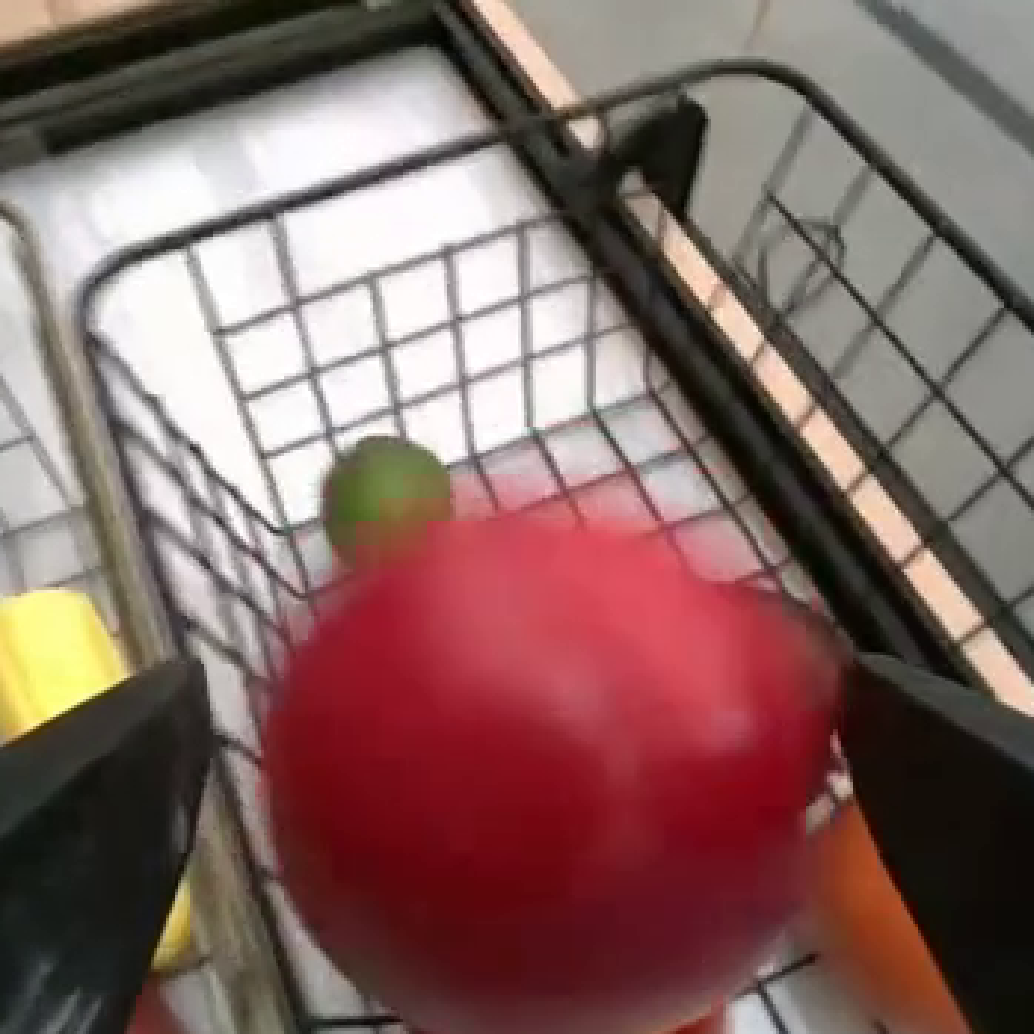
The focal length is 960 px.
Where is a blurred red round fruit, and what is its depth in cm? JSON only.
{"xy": [549, 786], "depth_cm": 8.4}
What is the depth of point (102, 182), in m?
0.498
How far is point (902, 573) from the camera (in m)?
0.333
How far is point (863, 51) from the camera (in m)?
1.977
